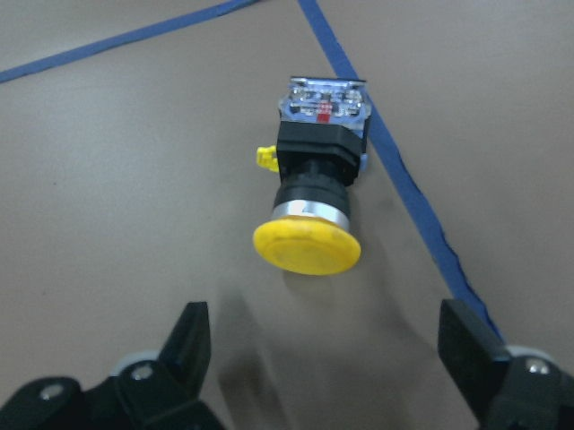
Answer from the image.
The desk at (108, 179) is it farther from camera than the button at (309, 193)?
Yes
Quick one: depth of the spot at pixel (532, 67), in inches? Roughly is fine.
It's about 8in away.
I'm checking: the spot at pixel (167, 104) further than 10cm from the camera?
Yes
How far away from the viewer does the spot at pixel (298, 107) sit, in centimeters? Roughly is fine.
It's roughly 17cm from the lens.
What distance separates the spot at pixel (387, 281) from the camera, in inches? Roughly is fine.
Its depth is about 7in.
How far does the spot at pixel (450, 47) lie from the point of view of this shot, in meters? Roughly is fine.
That's 0.22m.
